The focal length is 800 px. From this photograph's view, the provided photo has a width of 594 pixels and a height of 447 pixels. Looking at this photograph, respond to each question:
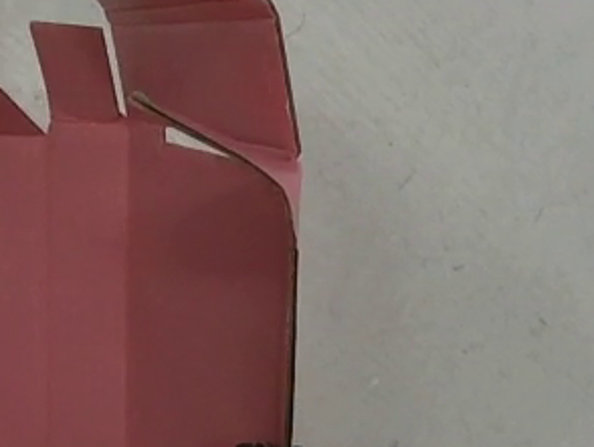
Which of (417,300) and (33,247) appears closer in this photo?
(33,247)

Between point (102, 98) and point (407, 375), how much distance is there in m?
0.136

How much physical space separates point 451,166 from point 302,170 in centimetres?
5.5

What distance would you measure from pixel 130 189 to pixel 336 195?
2.73 inches

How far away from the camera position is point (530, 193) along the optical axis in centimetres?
28.9

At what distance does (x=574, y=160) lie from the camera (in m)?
0.294

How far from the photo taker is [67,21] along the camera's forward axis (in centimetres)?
25.1

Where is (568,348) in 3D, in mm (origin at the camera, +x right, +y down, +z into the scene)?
(96, 44, 289)

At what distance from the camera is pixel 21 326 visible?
0.246 m

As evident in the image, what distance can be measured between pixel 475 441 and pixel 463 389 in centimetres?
1.8

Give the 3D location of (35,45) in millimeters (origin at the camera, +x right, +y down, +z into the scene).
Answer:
(-84, -57, 248)

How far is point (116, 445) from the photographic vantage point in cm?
23.8

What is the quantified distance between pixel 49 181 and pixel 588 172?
0.191 meters

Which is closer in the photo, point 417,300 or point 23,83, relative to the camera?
point 23,83

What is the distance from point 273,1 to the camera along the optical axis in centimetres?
26.7

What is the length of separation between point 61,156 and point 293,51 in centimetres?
8.5

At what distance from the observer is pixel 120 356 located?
0.791ft

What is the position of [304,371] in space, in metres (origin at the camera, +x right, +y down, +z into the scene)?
(0.002, 0.047, 0.264)

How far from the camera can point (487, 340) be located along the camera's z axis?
0.281 meters

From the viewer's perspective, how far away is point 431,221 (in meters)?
0.279

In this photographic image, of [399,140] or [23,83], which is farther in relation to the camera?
[399,140]
